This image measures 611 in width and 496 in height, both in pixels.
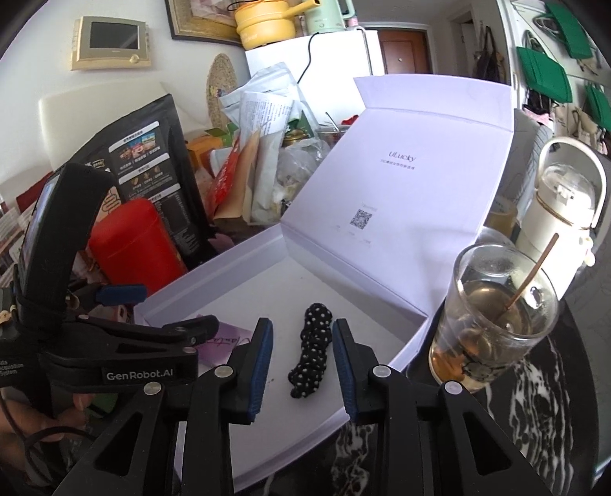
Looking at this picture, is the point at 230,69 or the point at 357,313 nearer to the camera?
the point at 357,313

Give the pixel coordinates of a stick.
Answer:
[534,270]

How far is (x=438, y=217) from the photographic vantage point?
0.192 m

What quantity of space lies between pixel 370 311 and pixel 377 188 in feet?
0.422

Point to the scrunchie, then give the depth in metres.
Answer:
(311, 347), 0.201 metres

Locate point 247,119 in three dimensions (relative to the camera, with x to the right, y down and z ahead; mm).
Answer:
(-121, -276, 452)

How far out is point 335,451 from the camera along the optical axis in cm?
14.1

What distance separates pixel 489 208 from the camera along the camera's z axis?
16.5cm

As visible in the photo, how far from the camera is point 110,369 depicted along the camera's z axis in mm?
70

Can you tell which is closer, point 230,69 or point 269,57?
point 230,69

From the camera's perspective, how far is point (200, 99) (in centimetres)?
61.0

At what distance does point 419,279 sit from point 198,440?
0.187 metres

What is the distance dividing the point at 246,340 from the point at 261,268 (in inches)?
4.76

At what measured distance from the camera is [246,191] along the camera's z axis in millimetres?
334

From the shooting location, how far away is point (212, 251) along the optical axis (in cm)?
38.4

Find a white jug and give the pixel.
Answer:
[559,205]

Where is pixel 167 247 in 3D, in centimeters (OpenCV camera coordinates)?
(-16.8, -0.3, 26.1)

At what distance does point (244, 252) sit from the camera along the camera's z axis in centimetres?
30.0

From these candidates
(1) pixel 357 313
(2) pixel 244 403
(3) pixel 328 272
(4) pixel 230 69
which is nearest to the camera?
(2) pixel 244 403

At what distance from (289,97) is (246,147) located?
0.183 m
